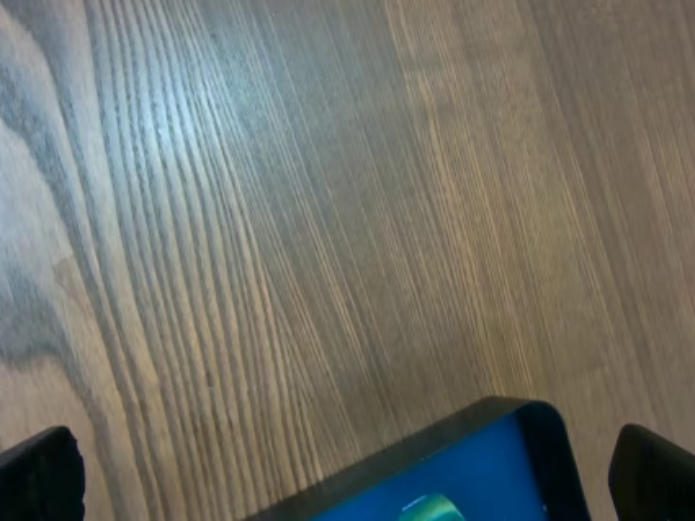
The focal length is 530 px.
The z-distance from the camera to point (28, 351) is 264 millimetres.
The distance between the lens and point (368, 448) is 323 millimetres.
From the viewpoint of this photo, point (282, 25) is 308 millimetres away.
